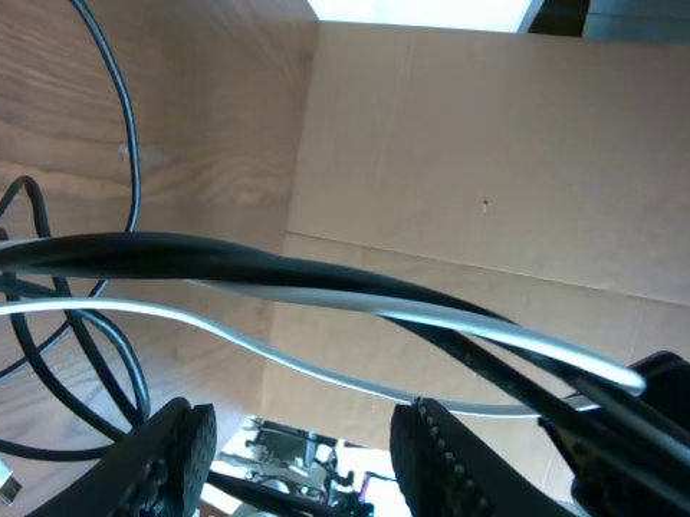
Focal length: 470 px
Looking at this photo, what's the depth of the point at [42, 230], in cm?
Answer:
32.1 centimetres
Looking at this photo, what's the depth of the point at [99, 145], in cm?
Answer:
37.2 centimetres
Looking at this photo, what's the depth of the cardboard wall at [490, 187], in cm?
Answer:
85.8 centimetres
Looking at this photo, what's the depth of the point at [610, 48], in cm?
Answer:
79.5 centimetres
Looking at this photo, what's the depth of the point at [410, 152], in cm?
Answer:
87.9 centimetres
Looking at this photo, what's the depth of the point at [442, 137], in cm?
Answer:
86.4 centimetres
